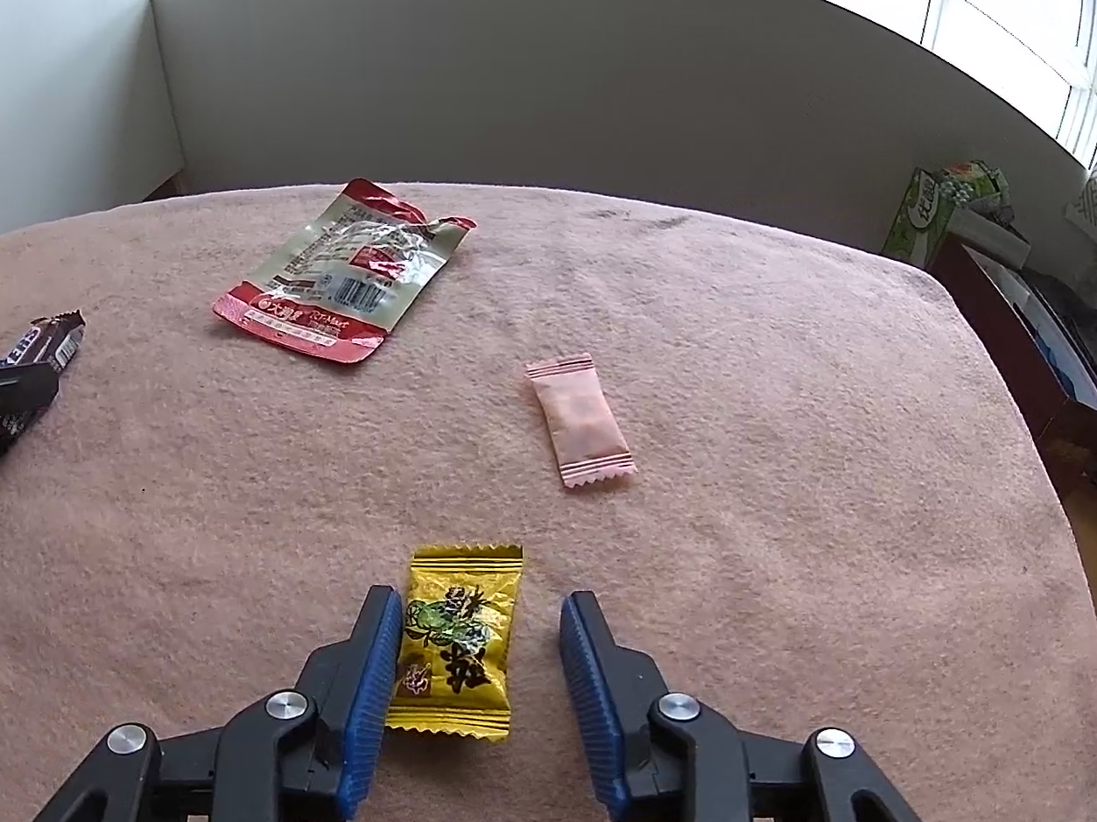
Q: Suppose the small pink sachet at (591, 449) leans over sideways onto the small dark wrapper at (51, 339). Which side of the small pink sachet at (591, 449) should be propped, right or left, camera's view?
A: left
Q: When the small pink sachet at (591, 449) is pulled away from the small dark wrapper at (51, 339), which side of the small pink sachet at (591, 449) goes first, left or right?
A: right
